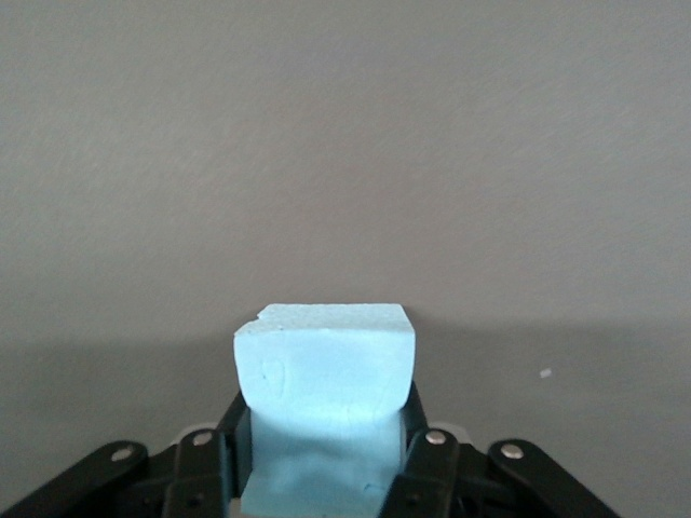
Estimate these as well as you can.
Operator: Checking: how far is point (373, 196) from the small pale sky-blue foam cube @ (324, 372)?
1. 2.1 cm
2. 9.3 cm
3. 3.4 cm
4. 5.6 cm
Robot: 2.
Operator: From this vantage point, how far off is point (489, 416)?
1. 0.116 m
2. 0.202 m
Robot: 2.
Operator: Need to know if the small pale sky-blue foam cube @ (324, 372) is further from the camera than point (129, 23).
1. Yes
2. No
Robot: 2.
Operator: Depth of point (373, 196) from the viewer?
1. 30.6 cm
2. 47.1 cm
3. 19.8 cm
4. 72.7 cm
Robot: 3.
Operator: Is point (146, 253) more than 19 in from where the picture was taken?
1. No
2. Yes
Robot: 1.
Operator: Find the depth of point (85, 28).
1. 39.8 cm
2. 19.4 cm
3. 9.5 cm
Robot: 2.
